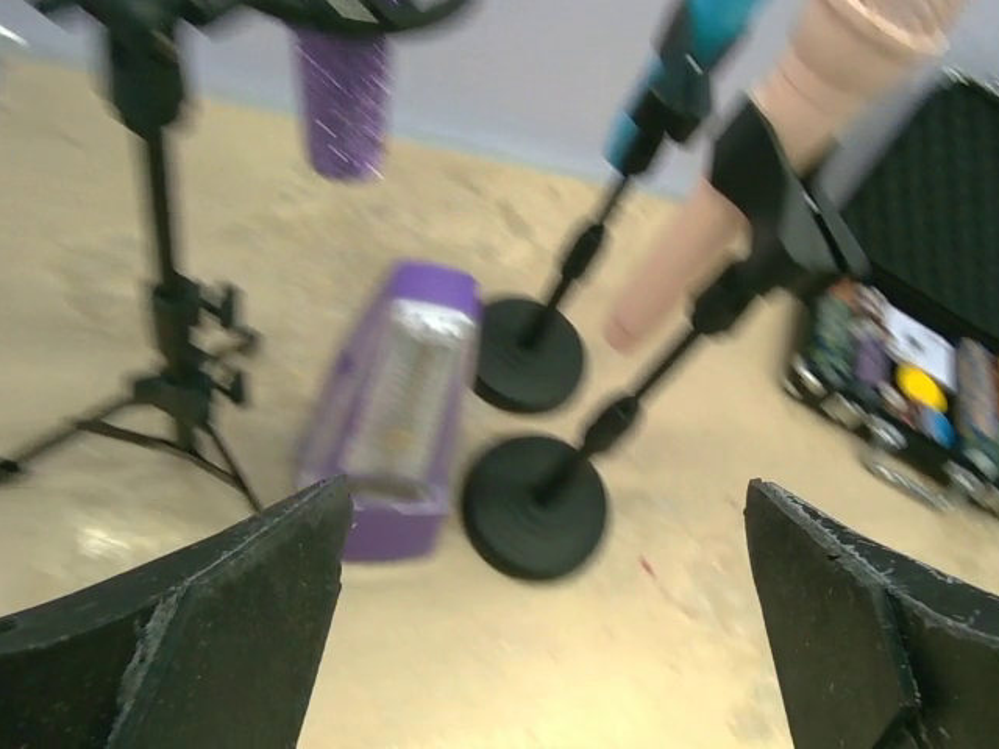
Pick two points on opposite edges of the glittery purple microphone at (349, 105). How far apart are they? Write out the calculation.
True size ≈ 3.6 cm
Edges: (302, 105), (387, 105)
Apparent size = 387 - 302 = 85 px
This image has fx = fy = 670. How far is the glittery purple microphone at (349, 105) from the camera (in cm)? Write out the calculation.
Depth = focal length · true size / apparent size = 670 · 3.6 / 85 = 28.4 cm
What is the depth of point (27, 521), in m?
0.354
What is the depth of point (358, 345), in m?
0.311
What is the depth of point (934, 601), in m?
0.080
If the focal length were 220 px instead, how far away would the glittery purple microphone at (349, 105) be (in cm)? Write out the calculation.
Depth = focal length · true size / apparent size = 220 · 3.6 / 85 = 9.3 cm
